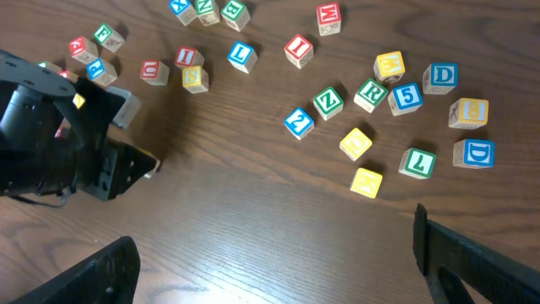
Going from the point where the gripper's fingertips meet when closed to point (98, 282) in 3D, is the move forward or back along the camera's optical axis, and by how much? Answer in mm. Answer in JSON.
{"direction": "back", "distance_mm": 20}

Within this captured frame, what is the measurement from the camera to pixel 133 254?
3.71 inches

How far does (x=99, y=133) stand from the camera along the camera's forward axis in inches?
12.42

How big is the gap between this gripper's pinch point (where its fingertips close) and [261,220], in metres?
0.303

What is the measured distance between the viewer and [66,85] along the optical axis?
10.11 inches

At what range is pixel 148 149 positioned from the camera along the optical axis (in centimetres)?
44.6

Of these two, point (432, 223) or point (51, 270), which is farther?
point (51, 270)

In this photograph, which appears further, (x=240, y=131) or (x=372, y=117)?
(x=240, y=131)

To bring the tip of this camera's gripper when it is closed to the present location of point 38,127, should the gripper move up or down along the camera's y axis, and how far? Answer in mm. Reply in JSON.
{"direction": "up", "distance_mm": 55}

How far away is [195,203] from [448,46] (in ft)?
1.390

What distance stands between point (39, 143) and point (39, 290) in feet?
0.805

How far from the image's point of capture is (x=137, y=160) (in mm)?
363

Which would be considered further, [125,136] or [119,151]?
[125,136]

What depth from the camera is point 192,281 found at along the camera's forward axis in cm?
39.8

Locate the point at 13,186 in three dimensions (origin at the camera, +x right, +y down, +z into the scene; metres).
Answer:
(-0.233, 0.033, 0.249)

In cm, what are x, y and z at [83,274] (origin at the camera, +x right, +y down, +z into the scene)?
(-4.7, 3.2, 7.0)

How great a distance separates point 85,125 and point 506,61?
1.729 feet

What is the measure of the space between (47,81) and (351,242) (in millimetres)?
379

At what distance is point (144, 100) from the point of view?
18.14 inches

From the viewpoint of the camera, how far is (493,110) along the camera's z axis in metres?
0.349

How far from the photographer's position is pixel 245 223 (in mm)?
394

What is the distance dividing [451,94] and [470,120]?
0.174ft

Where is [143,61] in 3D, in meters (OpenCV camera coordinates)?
(-0.214, -0.155, 0.473)

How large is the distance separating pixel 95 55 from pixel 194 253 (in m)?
0.391

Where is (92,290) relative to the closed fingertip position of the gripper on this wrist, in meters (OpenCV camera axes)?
(-0.046, 0.002, -0.023)

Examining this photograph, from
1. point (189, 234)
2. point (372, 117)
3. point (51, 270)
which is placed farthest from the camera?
point (51, 270)

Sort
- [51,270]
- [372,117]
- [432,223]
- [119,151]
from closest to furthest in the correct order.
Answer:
[432,223], [119,151], [372,117], [51,270]
